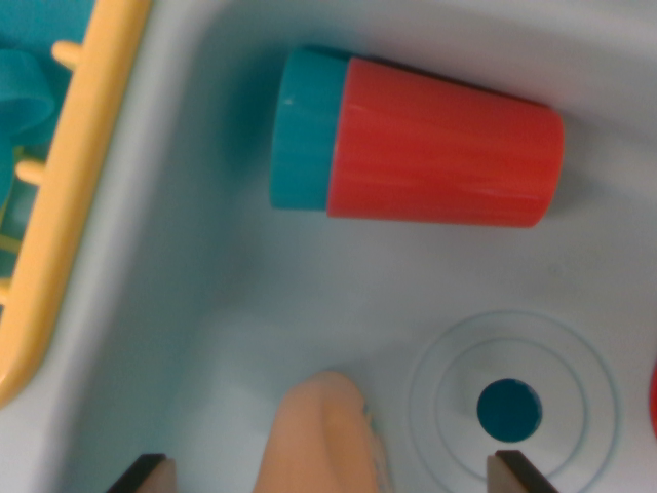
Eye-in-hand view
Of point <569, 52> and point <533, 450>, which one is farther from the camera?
point <533, 450>
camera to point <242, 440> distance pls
188 millimetres
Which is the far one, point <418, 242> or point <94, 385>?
point <418, 242>
